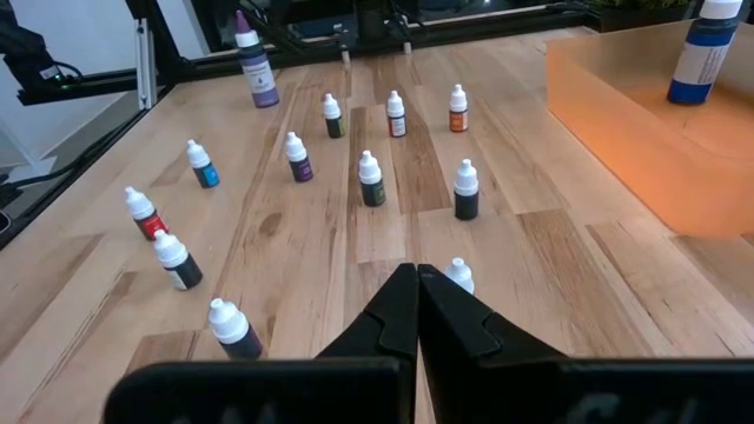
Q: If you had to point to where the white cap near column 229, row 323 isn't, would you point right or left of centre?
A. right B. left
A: A
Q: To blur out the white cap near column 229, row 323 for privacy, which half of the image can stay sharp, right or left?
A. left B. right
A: B
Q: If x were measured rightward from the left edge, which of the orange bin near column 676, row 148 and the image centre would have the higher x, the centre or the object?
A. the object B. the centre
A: A
